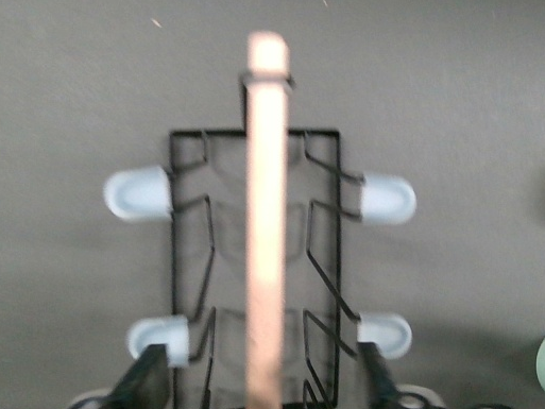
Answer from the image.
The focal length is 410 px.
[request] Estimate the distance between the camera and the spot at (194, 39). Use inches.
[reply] 12.8 inches
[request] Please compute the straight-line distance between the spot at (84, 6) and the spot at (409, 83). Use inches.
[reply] 10.2 inches
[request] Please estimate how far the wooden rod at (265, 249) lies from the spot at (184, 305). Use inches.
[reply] 7.4 inches
